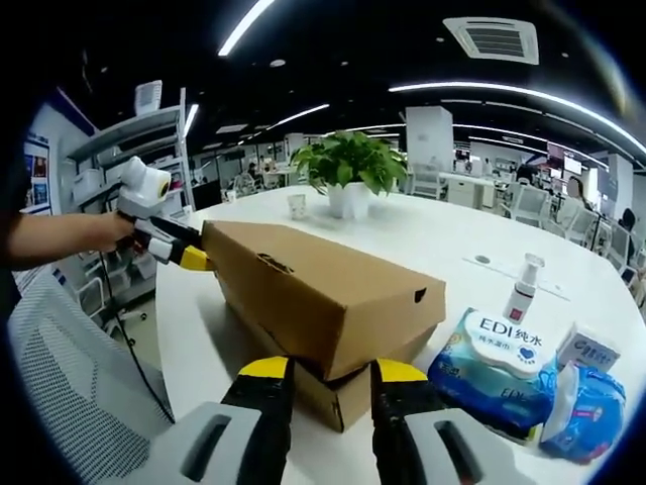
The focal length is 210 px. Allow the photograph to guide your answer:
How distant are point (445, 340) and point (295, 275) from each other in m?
0.220

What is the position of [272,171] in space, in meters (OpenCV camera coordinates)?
(-1.767, -2.553, 5.604)

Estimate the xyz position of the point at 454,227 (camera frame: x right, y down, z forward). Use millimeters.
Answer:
(393, -103, 607)

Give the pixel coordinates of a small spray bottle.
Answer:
[521, 290]

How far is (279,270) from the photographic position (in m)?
0.122

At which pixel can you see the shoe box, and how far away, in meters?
[323, 298], 0.096 meters

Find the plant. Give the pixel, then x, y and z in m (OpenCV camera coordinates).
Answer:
(351, 167), at (0.055, -0.276, 0.594)

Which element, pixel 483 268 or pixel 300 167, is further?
pixel 300 167

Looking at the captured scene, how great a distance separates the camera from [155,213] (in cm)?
23.0

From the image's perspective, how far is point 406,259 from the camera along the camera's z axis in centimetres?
43.3

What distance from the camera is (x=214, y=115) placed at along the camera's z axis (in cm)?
362.3

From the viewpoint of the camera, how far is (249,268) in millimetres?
147

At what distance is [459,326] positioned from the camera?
0.184 m

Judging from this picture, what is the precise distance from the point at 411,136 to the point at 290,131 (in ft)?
11.718

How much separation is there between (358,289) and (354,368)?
0.043 m

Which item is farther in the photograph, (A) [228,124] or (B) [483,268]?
(A) [228,124]

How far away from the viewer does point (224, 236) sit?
0.194m

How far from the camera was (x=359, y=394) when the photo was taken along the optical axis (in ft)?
0.415

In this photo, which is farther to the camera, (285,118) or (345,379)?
(285,118)

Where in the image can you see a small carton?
(587, 349)

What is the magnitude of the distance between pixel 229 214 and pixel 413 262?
0.943 meters
